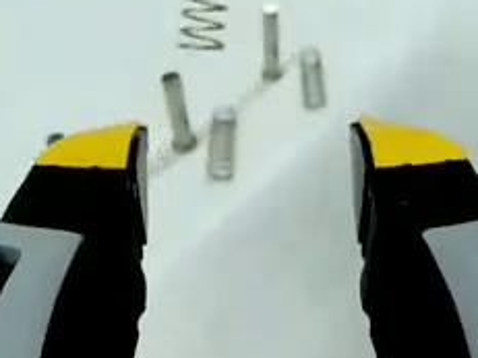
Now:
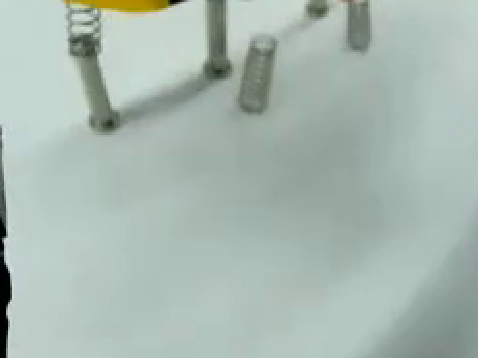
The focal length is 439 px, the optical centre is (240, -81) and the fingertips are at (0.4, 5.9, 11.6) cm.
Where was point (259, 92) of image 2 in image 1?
[227, 161]
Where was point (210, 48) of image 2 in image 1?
[174, 125]
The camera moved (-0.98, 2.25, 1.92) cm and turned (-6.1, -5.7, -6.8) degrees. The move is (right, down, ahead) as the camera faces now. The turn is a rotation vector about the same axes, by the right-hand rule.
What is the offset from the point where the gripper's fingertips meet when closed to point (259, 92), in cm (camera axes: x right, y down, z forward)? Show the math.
Same point in image 1: (227, 161)
Lens distortion: too large to triangulate
Estimated depth ≈ 22.6 cm
Right of the camera ≈ 1.1 cm
Down from the camera ≈ 9.4 cm
From the fingertips = (right, down, depth) - fingertips = (1.1, 9.4, 22.6) - (0.4, 5.9, 11.6) = (0.7, 3.5, 11.0) cm
If I closed now, would that point be between the fingertips? no
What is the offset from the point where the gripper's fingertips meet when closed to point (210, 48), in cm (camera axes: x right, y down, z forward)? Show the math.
Same point in image 1: (174, 125)
Lens distortion: too large to triangulate
Estimated depth ≈ 23.7 cm
Right of the camera ≈ -1.7 cm
Down from the camera ≈ 7.2 cm
From the fingertips = (right, down, depth) - fingertips = (-1.7, 7.2, 23.7) - (0.4, 5.9, 11.6) = (-2.1, 1.3, 12.1) cm
If I closed now, would that point be between the fingertips? no
